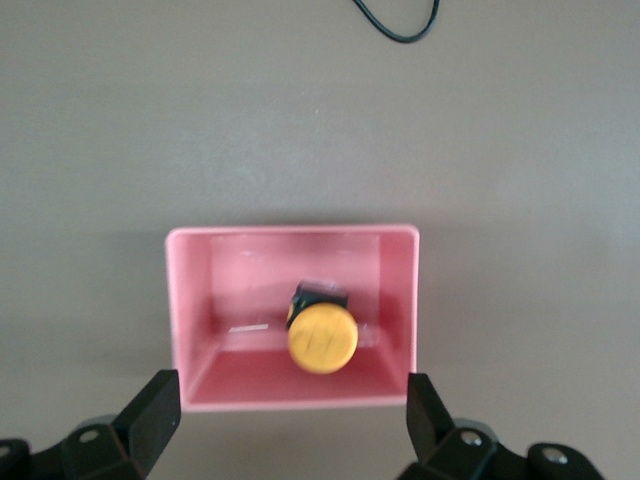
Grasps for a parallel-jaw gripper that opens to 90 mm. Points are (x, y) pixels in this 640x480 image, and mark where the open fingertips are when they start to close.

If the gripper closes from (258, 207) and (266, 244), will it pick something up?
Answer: Yes

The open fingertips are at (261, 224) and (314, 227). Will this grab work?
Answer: No

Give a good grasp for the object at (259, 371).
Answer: [[285, 251], [291, 199]]

